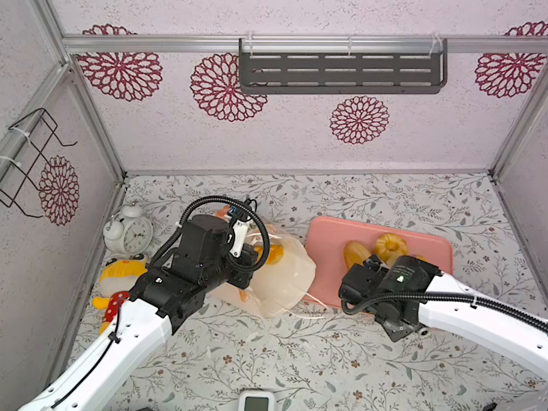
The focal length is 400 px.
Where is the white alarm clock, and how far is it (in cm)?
(131, 233), 99.9 cm
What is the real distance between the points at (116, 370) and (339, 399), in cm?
52.1
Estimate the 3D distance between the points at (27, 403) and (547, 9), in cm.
118.5
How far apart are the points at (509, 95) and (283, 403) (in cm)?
97.3
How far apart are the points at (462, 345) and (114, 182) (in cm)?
109.5
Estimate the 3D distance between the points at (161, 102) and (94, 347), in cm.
78.0
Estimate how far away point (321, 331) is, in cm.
91.9
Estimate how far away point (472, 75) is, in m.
1.04
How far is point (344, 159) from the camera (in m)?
1.26
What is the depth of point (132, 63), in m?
1.00
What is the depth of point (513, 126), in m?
1.15
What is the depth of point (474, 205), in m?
1.17
